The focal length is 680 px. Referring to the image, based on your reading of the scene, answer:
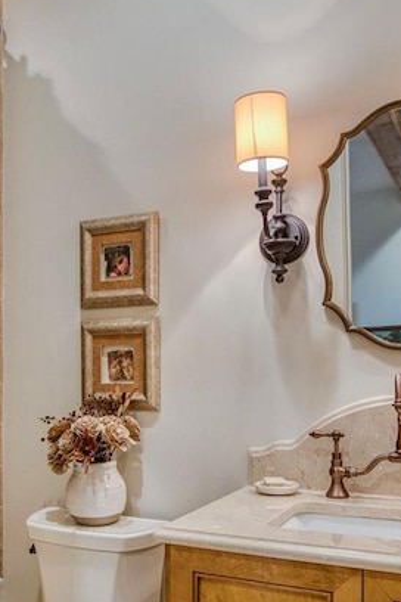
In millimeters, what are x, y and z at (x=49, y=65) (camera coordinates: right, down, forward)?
(-550, -835, 2453)

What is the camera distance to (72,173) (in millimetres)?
2361

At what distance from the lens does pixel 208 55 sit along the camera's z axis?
2174 millimetres

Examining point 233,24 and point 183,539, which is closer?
point 183,539

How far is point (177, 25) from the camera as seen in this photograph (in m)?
2.23

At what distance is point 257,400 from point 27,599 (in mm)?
1127

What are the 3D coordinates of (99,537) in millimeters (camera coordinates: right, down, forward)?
(-286, 670, 1842)

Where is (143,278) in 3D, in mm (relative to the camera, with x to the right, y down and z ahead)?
(-188, -68, 2171)

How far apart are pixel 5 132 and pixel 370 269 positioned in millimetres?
1448

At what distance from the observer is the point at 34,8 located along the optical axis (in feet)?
8.23

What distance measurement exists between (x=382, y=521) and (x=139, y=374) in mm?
864

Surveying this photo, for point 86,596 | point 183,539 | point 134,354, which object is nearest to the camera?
point 183,539

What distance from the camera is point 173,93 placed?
7.27ft

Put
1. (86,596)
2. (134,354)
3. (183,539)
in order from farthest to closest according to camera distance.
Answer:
(134,354) > (86,596) > (183,539)

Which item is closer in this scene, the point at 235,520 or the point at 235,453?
the point at 235,520

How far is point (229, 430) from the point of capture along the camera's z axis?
2.02m

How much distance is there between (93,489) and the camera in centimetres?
193

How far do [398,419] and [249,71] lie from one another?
3.60ft

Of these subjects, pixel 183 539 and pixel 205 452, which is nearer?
pixel 183 539

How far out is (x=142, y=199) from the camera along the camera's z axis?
2225 mm

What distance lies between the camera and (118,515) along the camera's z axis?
197cm

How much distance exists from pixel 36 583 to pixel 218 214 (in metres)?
1.41

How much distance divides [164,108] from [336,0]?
1.88 feet
